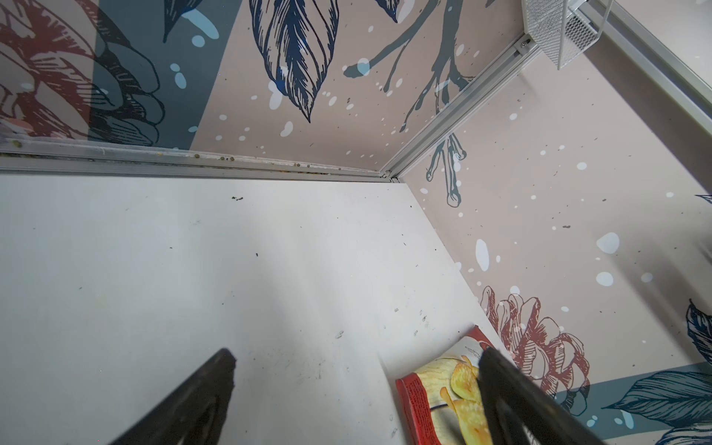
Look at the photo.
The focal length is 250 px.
How distant is the surface at [296, 369] from the surface at [396, 19]? No need to be exact.

~0.37 m

Not the pixel distance, the real one: how far is the surface at [64, 310] from the surface at [562, 39]? No need to be exact.

~0.57 m

Estimate how far from the lens the surface at [296, 369] is. No need to be exact.

~0.21 m

I want to know how far the surface at [487, 223] is from the camera. No need to be exact.

~0.55 m

Okay, the surface at [64, 310] versus the surface at [562, 39]: which one's closer to the camera?

the surface at [64, 310]

